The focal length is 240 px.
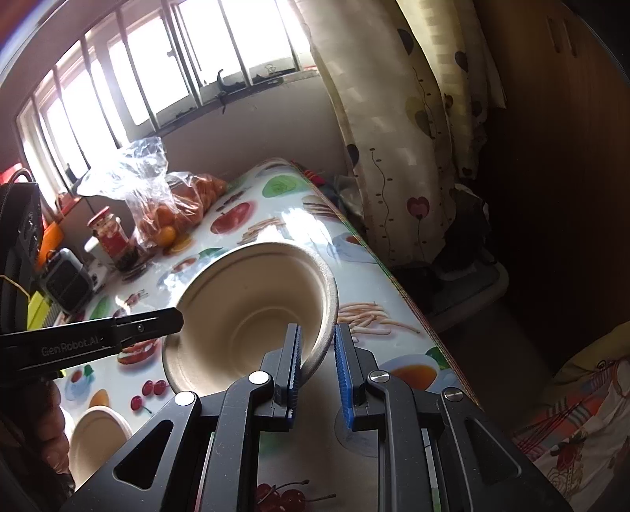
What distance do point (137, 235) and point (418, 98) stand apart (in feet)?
1.931

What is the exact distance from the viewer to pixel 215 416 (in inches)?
2.47

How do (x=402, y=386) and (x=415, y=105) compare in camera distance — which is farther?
(x=415, y=105)

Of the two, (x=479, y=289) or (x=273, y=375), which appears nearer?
(x=273, y=375)

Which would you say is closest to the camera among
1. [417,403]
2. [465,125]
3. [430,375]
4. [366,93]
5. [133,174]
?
[417,403]

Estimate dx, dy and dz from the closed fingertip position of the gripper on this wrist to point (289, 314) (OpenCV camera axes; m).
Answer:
(-0.021, 0.000, 0.057)

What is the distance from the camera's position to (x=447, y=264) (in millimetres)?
556

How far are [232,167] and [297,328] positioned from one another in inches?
23.51

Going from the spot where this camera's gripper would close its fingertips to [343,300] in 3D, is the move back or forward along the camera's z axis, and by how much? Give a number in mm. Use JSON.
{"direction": "forward", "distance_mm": 77}

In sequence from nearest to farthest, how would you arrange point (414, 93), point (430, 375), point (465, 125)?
point (430, 375), point (414, 93), point (465, 125)

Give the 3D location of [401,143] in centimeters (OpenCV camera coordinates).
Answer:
(14.4, -20.4, 34.3)

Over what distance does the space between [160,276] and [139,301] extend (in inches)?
2.17

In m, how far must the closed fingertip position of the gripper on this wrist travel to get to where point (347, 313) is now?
0.071

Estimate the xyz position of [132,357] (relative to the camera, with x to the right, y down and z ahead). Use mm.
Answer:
(-229, 112, 226)

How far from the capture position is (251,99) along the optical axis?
1.645 feet

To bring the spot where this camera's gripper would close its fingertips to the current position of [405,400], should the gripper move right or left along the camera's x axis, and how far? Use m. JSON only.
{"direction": "right", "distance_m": 0.028}

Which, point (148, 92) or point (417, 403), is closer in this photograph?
point (417, 403)

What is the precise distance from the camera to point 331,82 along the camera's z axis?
0.333 meters

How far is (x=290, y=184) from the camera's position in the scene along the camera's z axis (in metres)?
0.409

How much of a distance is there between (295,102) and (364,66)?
29.7cm

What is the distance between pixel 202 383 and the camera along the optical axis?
132 mm

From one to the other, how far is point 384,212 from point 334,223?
0.549 ft

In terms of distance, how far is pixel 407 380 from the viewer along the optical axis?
5.56 inches

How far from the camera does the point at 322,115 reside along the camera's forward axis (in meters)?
0.562

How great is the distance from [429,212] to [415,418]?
39.4cm

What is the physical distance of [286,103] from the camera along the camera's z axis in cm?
52.7

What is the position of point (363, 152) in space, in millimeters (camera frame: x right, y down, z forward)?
(85, -202, 386)
